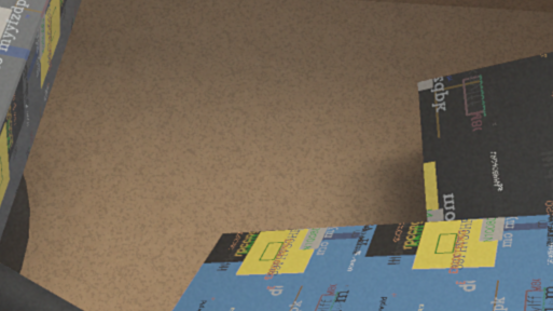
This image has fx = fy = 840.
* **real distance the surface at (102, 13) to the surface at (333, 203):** 188 mm
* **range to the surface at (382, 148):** 494 mm
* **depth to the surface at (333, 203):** 476 mm
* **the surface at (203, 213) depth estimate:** 467 mm
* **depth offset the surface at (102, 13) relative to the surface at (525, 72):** 102 mm
